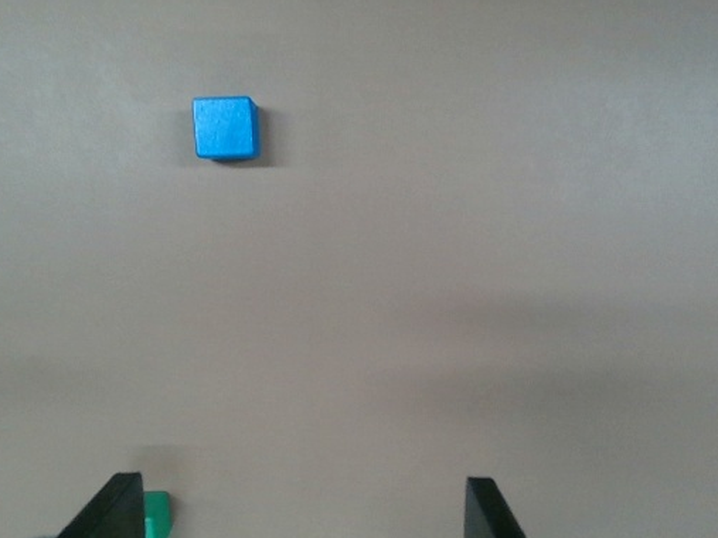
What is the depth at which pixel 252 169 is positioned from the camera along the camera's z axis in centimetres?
51.8

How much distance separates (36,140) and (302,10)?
0.274 metres

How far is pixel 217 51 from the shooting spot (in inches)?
19.71

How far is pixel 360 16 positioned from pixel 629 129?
10.81 inches

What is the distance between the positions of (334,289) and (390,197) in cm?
10.4

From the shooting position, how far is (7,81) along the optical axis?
1.625ft

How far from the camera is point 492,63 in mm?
514

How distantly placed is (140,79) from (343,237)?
0.235 m

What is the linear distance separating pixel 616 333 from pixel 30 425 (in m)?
0.608

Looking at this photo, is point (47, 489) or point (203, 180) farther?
point (47, 489)

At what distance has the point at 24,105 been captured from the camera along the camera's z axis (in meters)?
0.499

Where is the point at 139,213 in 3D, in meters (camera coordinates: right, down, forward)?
(-0.209, -0.053, 0.519)

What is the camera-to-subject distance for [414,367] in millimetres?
556

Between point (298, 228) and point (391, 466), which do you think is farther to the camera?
point (391, 466)

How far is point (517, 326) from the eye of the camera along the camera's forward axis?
0.554 m

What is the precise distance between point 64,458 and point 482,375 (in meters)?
0.442

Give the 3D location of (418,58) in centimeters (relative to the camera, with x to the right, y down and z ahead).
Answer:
(5.4, -19.2, 51.0)

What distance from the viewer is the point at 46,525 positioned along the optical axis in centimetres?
56.3

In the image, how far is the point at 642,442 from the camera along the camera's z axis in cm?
58.1

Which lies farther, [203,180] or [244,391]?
[244,391]

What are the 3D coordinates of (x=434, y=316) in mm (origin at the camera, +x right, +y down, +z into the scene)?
(75, 48, 549)
